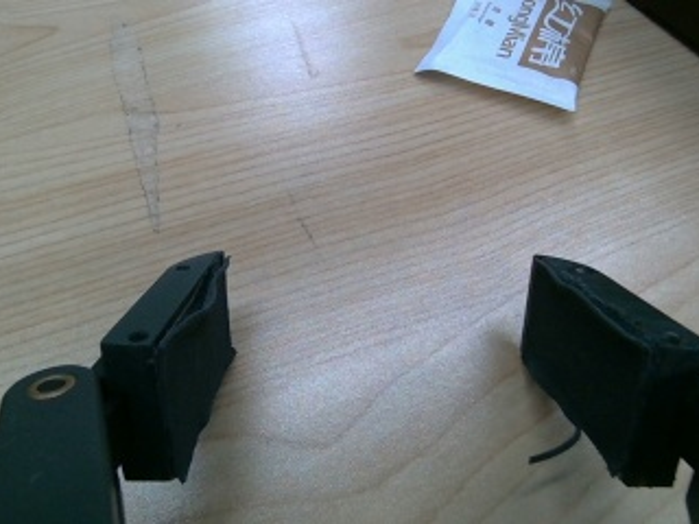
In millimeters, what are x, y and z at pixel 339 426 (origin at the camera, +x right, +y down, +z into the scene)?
(-2, 34, 97)

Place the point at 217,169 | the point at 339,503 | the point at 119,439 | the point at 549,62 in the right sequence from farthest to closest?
the point at 549,62 > the point at 217,169 > the point at 339,503 > the point at 119,439

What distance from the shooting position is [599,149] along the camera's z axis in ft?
0.449

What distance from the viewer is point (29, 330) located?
0.342 feet

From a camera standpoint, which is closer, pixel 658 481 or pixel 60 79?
pixel 658 481

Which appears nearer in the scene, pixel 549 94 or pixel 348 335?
pixel 348 335

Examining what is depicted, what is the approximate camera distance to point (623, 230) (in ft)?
0.404

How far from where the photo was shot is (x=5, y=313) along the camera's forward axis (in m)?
0.106

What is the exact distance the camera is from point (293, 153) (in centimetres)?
13.2

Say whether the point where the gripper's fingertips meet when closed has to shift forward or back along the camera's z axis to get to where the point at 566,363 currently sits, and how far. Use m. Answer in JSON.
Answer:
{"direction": "back", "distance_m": 0.032}

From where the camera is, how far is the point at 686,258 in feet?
0.392

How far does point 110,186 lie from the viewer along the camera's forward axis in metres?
0.125

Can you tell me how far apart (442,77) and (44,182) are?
4.74 inches

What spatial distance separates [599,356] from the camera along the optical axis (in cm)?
7.3

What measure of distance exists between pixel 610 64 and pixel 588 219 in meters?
0.066

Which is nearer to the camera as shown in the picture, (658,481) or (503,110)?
(658,481)

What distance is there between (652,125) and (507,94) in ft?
0.140

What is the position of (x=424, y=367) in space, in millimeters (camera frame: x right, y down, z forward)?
(16, 23, 103)

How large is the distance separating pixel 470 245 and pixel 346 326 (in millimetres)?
38

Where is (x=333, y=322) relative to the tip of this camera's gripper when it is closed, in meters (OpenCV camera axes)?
(-0.011, 0.007, -0.005)

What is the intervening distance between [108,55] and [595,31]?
0.534ft

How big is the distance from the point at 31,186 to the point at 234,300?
0.067m

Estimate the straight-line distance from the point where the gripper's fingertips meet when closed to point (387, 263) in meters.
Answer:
0.007

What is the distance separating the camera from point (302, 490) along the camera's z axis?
0.297 feet

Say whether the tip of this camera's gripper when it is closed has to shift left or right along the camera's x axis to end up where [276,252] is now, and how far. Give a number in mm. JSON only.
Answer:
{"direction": "left", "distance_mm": 25}

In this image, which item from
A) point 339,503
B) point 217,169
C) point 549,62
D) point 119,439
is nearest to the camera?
point 119,439

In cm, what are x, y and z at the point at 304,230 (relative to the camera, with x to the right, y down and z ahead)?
(-1.1, -0.8, 12.0)
